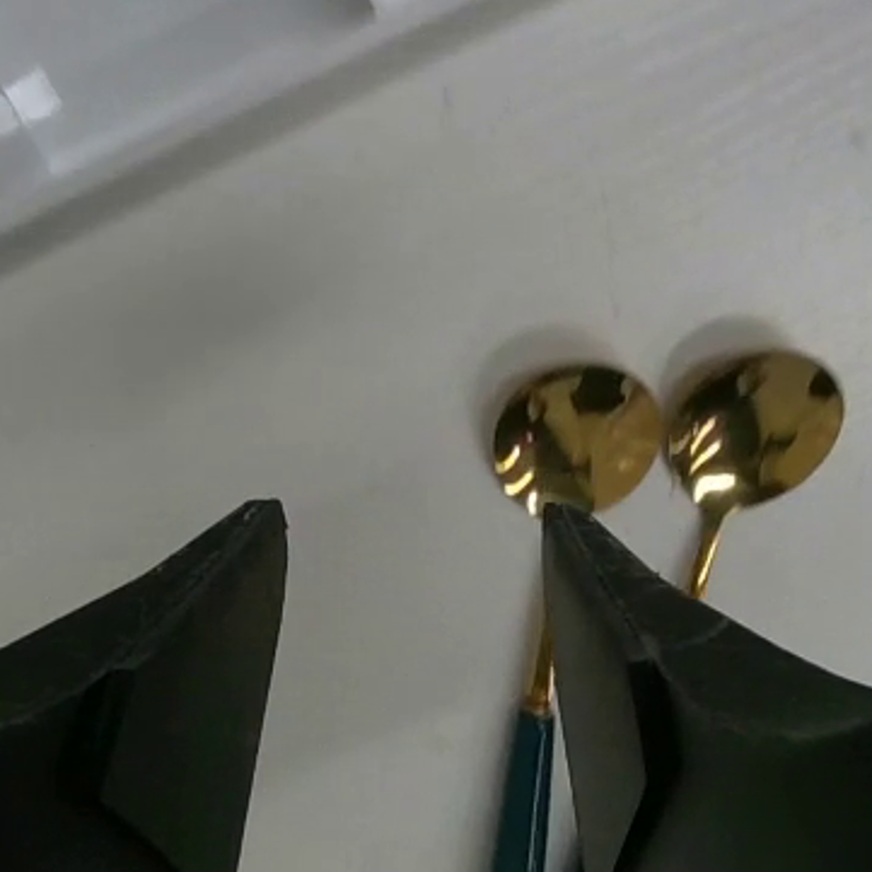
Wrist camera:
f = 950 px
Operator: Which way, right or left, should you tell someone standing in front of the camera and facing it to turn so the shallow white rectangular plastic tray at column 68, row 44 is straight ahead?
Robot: right
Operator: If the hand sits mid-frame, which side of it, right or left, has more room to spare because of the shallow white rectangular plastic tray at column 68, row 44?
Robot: right
